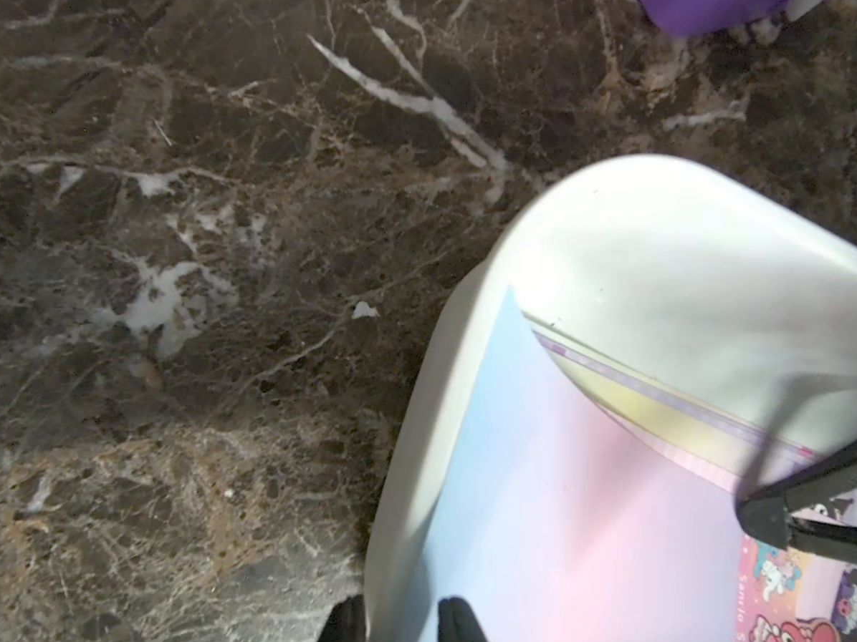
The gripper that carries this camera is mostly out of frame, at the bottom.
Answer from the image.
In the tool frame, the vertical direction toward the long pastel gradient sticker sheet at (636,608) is down.
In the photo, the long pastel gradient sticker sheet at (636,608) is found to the right of the gripper.
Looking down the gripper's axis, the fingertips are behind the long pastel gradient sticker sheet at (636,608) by 5.5 cm.
